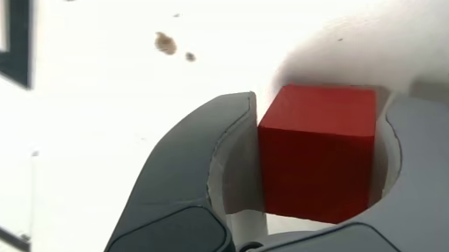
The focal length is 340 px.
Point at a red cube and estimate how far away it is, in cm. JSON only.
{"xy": [325, 176], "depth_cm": 12.2}
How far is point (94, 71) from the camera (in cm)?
19.3
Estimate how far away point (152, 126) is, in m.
0.199
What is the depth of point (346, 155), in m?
0.117
